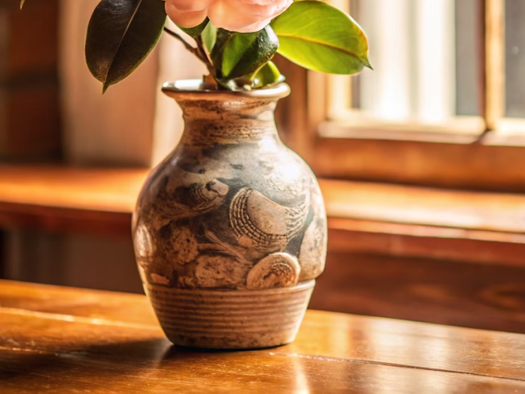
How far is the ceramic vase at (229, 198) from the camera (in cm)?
135.4
